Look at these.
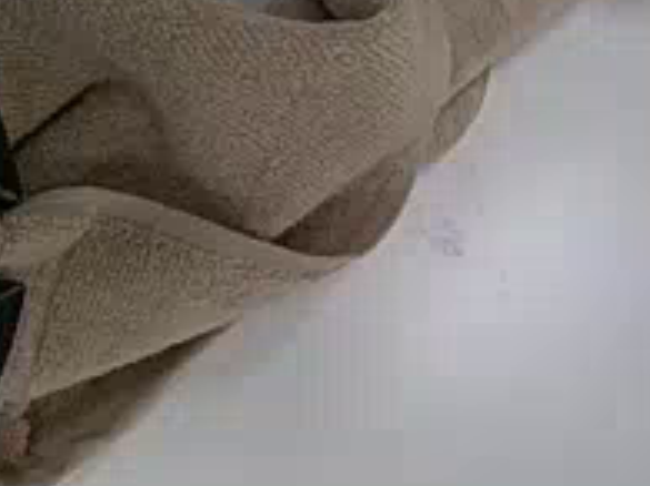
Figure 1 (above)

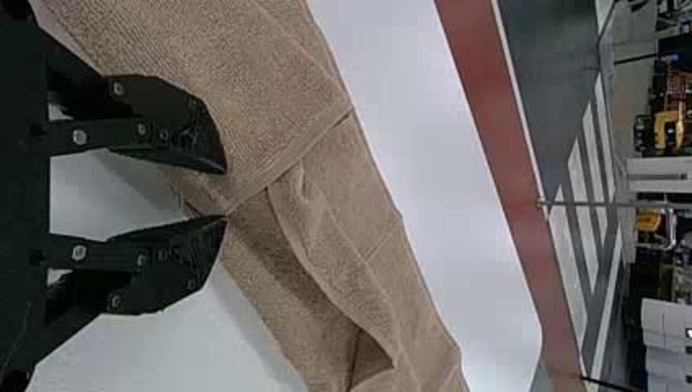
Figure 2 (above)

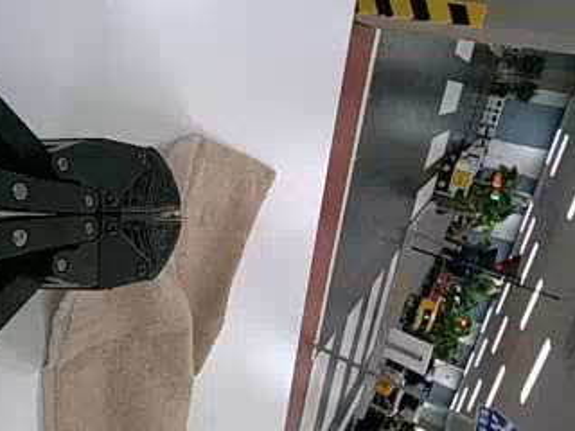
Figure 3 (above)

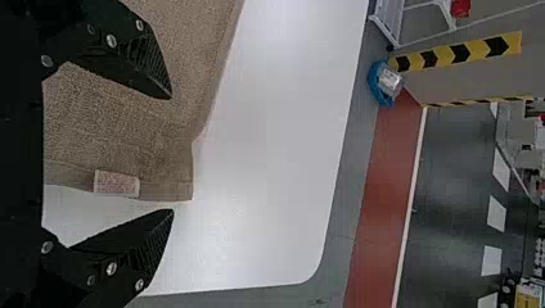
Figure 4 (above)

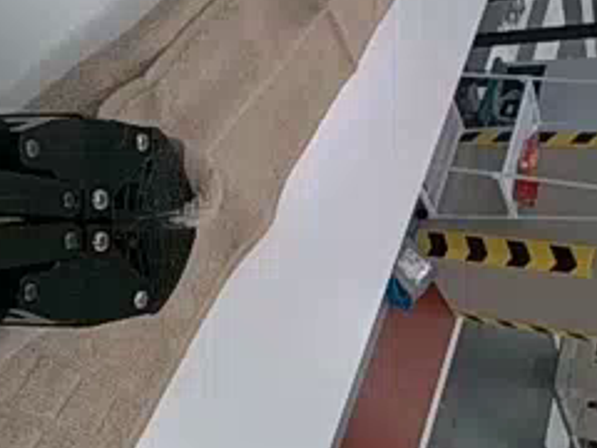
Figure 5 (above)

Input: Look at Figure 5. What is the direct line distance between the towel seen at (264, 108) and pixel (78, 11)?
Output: 5.7in
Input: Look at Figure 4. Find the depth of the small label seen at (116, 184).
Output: 7.9in
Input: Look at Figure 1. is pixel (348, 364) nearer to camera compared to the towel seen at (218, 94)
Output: no
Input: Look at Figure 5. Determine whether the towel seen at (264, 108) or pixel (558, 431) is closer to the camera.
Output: the towel seen at (264, 108)
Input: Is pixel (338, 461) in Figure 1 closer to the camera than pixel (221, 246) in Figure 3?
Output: yes
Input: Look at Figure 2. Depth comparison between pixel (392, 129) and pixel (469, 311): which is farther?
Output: pixel (469, 311)
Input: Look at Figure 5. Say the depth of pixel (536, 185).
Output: 85.1in
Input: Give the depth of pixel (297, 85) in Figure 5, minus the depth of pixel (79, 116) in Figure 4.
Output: 10.1in
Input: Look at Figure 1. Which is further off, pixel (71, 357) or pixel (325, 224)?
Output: pixel (325, 224)
